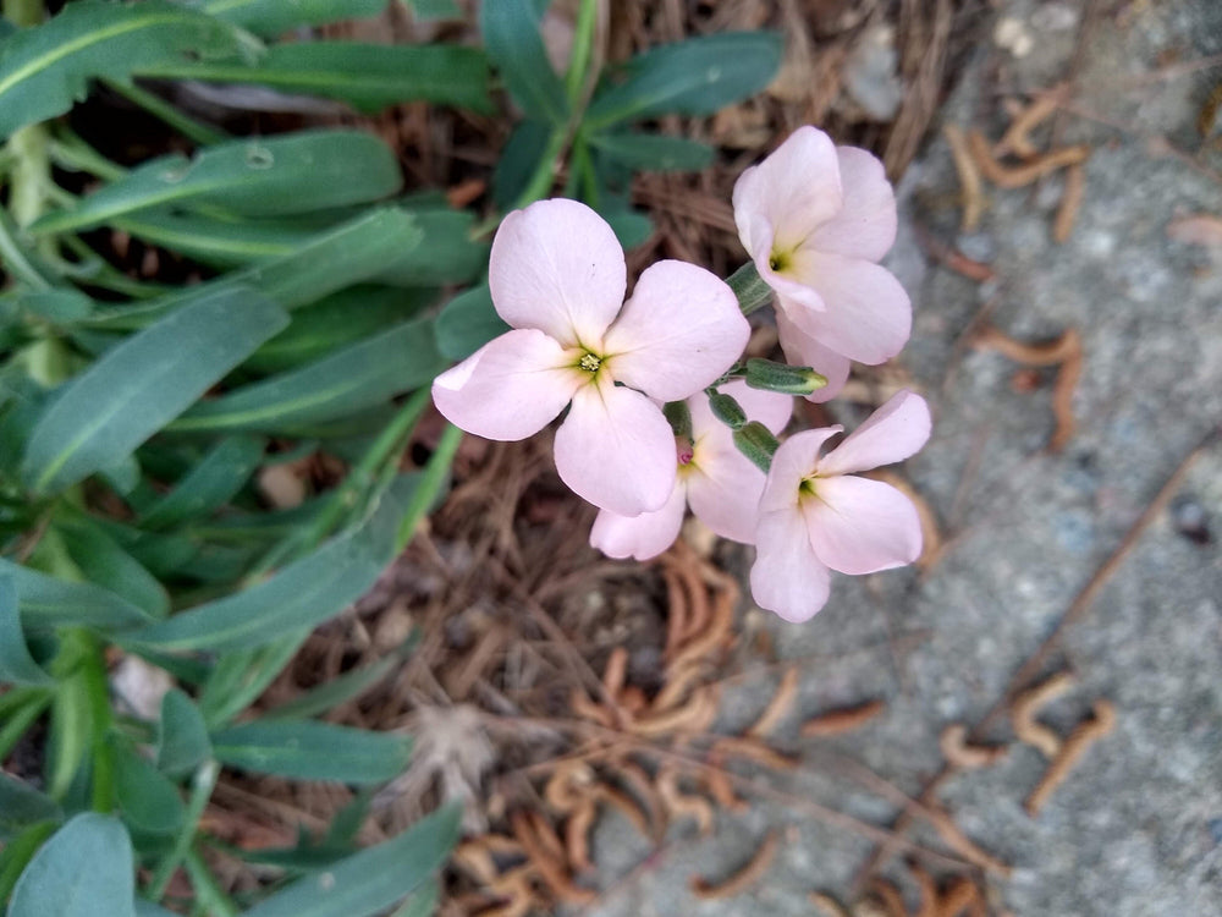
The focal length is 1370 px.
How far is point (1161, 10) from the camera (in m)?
0.22
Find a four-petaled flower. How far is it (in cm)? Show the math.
Position in the image: (592, 353)
Opposite edges: (530, 207), (658, 508)
Span in the image = √((658 - 530)² + (508 - 207)²) = 327 px
True span ≈ 3.4 cm
Distance from the camera = focal length × true span / span in the image = 1370 × 3.4 / 327 = 14.2 cm
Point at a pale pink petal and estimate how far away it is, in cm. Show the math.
Position in the image: (508, 386)
Opposite edges: (438, 408), (585, 373)
Span in the image = √((585 - 438)² + (408 - 373)²) = 151 px
True span ≈ 1.6 cm
Distance from the camera = focal length × true span / span in the image = 1370 × 1.6 / 151 = 14.5 cm
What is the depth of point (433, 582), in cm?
24.9
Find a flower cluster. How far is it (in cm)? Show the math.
Position in the image: (700, 384)
Opposite edges: (495, 307), (928, 435)
Span in the image = √((928 - 495)² + (435 - 307)²) = 452 px
True span ≈ 4.8 cm
Distance from the camera = focal length × true span / span in the image = 1370 × 4.8 / 452 = 14.5 cm
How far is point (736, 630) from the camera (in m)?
0.25
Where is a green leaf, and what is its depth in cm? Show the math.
Position in the image: (246, 181)
Opposite edges: (29, 229), (392, 159)
Span in the image = √((392 - 29)² + (229 - 159)²) = 370 px
True span ≈ 5.1 cm
Distance from the camera = focal length × true span / span in the image = 1370 × 5.1 / 370 = 18.9 cm
